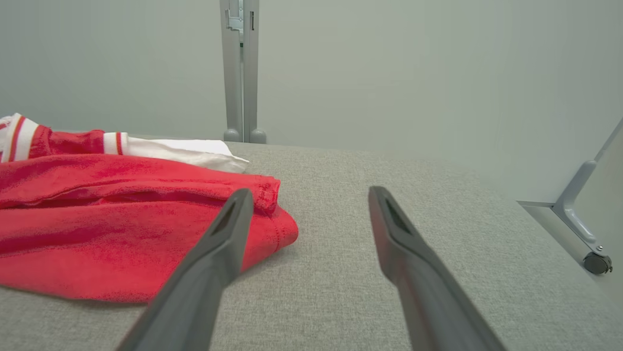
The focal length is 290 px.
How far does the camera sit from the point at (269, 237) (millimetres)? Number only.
219

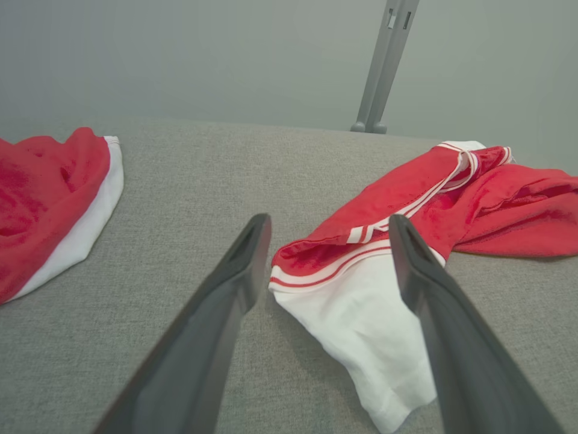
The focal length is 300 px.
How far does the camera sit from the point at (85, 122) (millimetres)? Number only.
389

